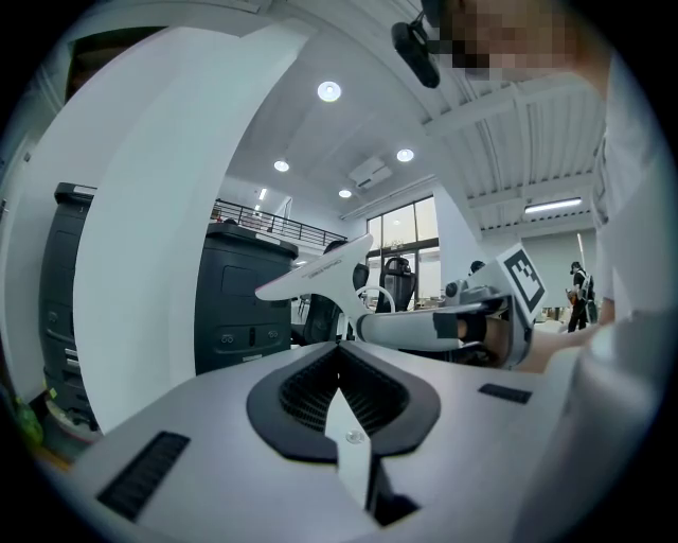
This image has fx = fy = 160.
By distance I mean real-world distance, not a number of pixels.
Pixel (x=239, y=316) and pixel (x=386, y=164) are 5.69 metres apart.
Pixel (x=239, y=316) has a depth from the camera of 0.61 metres.
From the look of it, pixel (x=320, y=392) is 0.08 metres from the camera.
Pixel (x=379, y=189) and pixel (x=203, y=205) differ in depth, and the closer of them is pixel (x=203, y=205).
